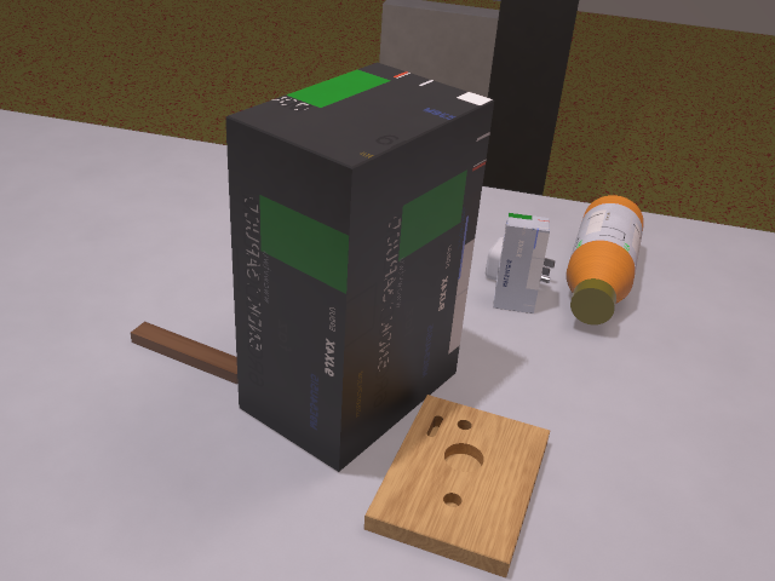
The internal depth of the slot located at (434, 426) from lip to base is 0.3 inches.
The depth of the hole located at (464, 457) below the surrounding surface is 0.3 inches.
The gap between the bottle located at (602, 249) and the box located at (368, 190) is 3.9 inches.
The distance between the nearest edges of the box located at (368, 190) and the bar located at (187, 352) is 0.7 inches.
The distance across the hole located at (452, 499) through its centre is 0.4 inches.
